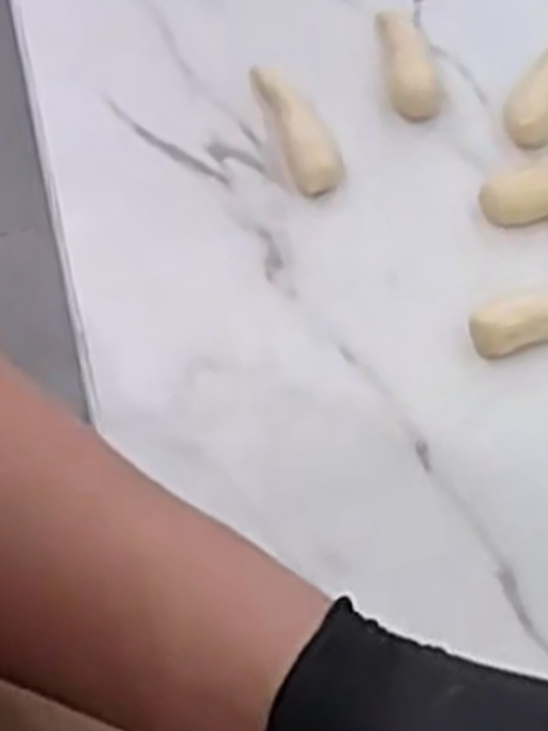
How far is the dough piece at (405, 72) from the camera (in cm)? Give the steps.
Endpoints: (398, 10), (421, 121)
Real span ≈ 6.4 cm
Span in the image = √((421 − 398)² + (121 − 10)²) = 113 px
Focal length ≈ 1250 px
Distance = focal length × real span / span in the image = 1250 × 6.4 / 113 = 70.8 cm
